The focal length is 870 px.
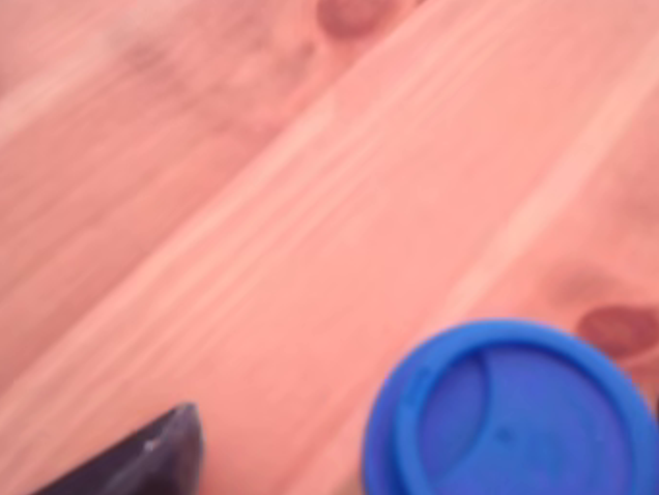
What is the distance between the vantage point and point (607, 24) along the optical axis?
0.193 meters

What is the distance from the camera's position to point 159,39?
18.5cm

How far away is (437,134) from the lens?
176 mm

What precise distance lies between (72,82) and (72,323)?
54mm

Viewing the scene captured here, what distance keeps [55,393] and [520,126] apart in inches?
4.01

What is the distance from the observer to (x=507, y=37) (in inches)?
7.48

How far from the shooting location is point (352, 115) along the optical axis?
17.7cm

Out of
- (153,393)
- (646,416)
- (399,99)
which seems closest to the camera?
(646,416)

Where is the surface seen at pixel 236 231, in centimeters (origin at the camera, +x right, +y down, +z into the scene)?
(-1.7, -0.3, 16.2)

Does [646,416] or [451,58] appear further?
[451,58]

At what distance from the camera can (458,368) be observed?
107 mm

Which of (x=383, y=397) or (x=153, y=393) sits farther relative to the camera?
(x=153, y=393)

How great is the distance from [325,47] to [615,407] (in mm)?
109

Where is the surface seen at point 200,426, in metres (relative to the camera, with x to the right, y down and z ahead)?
(-0.021, 0.028, 0.141)

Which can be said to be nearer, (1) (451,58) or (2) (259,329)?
(2) (259,329)

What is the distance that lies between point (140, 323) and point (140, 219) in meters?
0.021

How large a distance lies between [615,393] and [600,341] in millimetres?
51

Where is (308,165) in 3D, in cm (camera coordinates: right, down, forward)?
(-0.4, -1.6, 17.1)

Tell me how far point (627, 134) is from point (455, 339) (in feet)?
0.298

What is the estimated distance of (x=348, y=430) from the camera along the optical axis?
14.4 cm

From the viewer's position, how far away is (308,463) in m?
0.141

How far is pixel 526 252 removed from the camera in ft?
0.531

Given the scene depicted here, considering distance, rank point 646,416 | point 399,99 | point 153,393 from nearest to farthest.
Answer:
point 646,416
point 153,393
point 399,99
